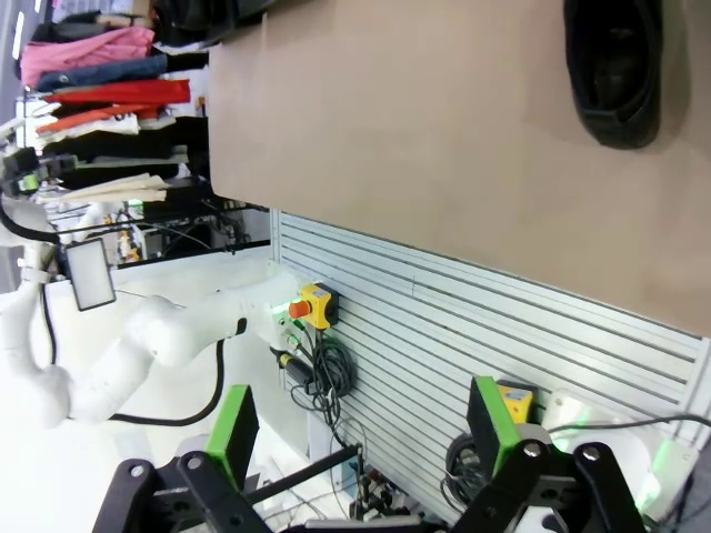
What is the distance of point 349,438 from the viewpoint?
96.2 cm

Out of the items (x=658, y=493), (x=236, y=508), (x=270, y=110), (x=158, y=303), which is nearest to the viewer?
(x=236, y=508)

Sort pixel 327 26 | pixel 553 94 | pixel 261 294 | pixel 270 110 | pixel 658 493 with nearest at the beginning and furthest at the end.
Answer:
1. pixel 553 94
2. pixel 658 493
3. pixel 327 26
4. pixel 270 110
5. pixel 261 294

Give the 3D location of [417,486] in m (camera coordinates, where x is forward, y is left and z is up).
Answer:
(0.790, -0.142, -0.464)

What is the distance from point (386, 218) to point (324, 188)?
14.2cm

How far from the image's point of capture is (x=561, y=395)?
1.634 feet

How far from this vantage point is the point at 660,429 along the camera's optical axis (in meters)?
0.38

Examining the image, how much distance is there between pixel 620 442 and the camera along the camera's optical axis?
40.9 centimetres

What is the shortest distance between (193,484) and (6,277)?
6.86m

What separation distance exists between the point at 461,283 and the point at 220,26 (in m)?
0.68

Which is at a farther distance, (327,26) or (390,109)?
(327,26)

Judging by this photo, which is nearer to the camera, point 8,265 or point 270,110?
point 270,110

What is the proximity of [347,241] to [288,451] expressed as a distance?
2.115ft

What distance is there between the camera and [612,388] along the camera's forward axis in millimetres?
437

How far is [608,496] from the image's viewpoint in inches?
2.85

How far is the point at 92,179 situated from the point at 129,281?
2.707 ft

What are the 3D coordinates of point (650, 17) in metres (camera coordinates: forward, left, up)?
(0.167, -0.193, 0.167)

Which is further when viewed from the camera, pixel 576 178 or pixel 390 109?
pixel 390 109

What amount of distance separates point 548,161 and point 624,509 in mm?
339

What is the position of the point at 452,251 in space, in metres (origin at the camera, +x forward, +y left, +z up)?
(0.456, -0.116, 0.027)

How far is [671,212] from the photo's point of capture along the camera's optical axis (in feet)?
0.84

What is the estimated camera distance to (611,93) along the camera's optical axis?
246 mm

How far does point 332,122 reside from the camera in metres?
0.58
